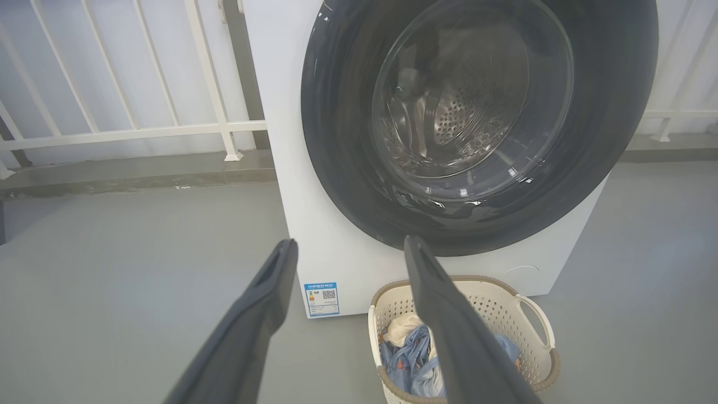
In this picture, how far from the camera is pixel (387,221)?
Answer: It's 0.457 metres away.
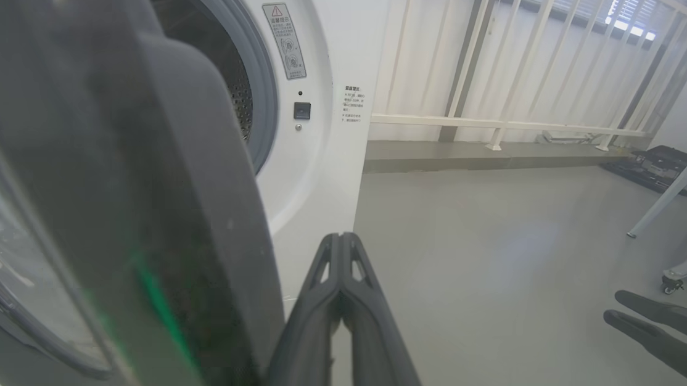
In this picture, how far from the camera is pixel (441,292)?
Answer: It's 0.768 metres away.
